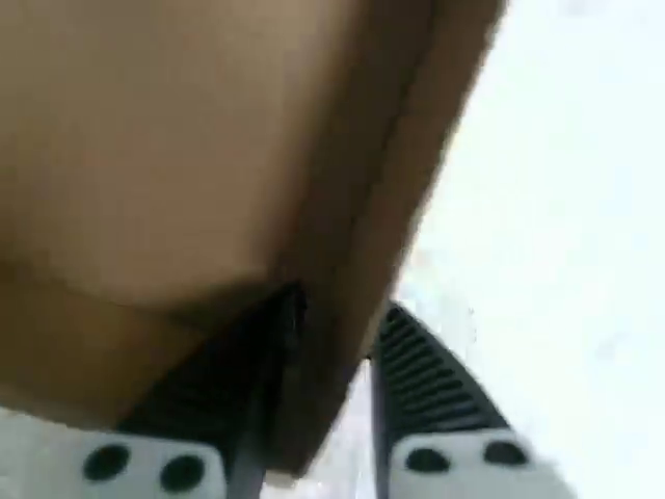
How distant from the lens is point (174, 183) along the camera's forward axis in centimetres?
12.8

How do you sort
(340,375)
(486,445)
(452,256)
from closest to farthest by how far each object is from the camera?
(486,445), (340,375), (452,256)

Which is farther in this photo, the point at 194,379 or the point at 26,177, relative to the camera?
the point at 26,177

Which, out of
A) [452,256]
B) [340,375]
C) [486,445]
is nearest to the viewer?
[486,445]

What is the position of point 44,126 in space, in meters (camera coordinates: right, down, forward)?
(-0.077, -0.032, 0.121)

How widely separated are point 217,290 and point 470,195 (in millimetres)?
79

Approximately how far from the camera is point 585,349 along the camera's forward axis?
147 mm

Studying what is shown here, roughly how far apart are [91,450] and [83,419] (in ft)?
0.11

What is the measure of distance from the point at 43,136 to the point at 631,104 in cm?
16.1

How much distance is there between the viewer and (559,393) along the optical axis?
0.15 meters

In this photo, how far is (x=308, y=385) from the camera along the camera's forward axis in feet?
0.39

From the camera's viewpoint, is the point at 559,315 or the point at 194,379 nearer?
the point at 194,379

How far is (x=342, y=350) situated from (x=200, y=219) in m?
0.06

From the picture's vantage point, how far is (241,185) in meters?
0.13

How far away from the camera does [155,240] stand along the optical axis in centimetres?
13.2

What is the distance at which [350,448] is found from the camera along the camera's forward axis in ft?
0.49

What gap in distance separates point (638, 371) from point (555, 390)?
2.7 centimetres

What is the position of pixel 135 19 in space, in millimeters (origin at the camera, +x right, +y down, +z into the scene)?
(-50, -56, 114)

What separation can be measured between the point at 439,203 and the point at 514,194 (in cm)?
2.2

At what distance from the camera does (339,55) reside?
11.7 centimetres

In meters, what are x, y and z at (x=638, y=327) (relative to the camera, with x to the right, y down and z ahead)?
(0.092, 0.024, 0.146)

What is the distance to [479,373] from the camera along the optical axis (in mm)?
148
